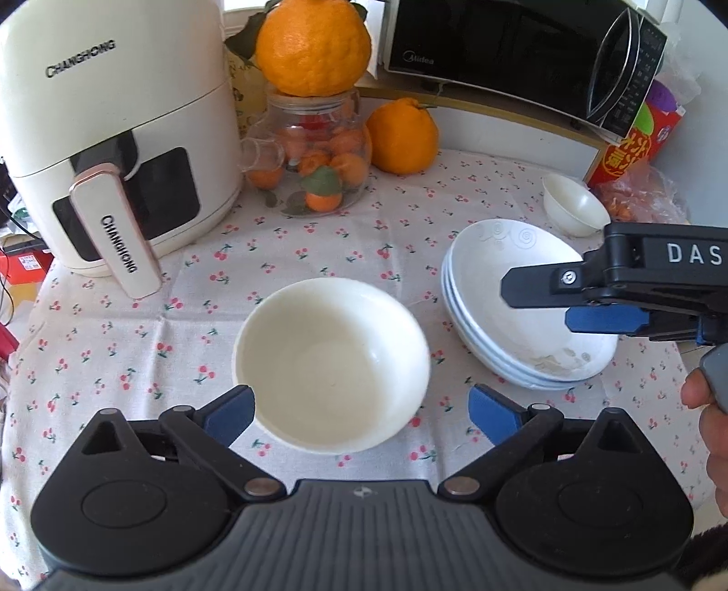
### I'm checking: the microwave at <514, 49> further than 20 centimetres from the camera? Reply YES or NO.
YES

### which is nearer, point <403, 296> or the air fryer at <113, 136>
The air fryer at <113, 136>

